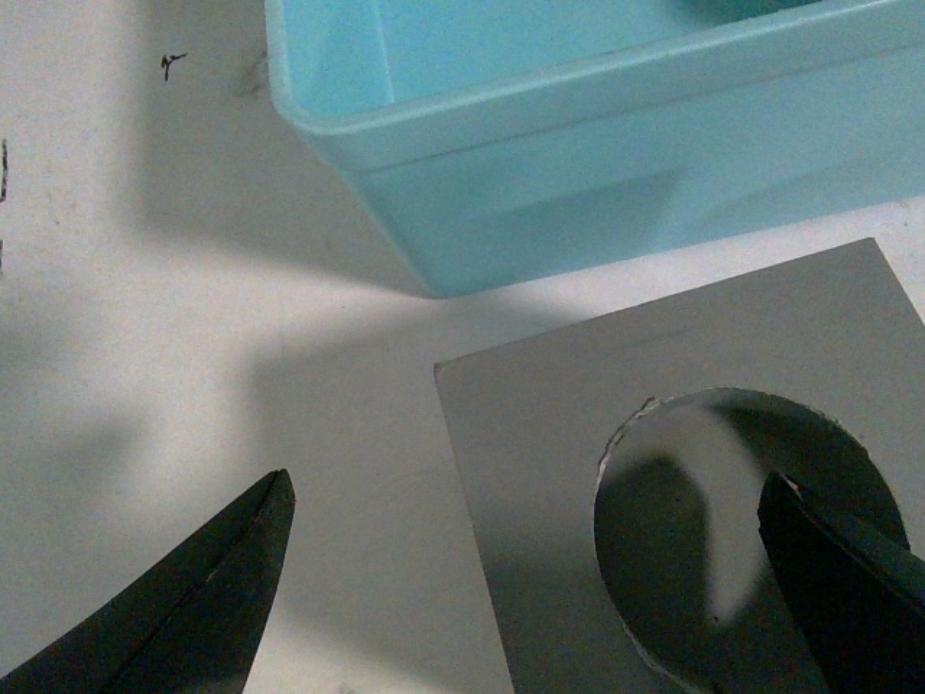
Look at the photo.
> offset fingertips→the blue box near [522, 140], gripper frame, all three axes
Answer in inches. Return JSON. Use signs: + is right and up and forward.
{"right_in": 0.1, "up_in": 1.9, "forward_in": 1.8}
